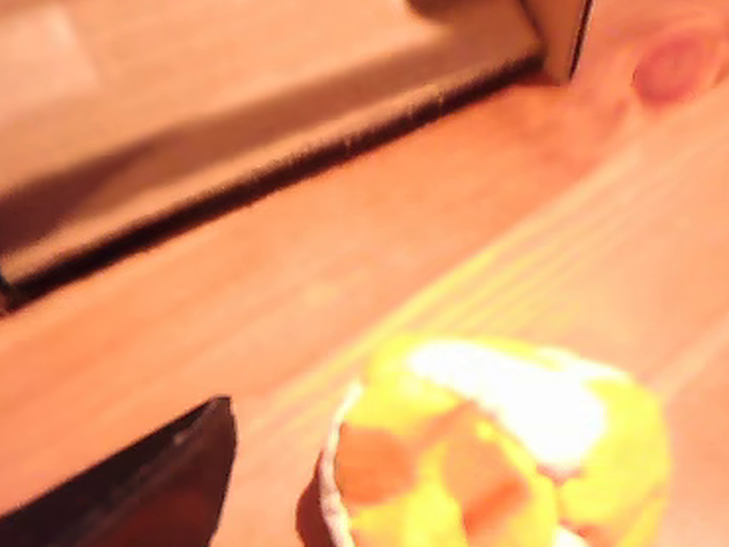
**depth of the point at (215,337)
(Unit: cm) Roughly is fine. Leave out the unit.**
19

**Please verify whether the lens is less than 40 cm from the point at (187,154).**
yes

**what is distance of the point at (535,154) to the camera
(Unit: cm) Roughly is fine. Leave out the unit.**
22

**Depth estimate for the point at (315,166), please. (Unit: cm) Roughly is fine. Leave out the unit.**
21

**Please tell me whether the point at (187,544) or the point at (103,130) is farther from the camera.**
point at (103,130)

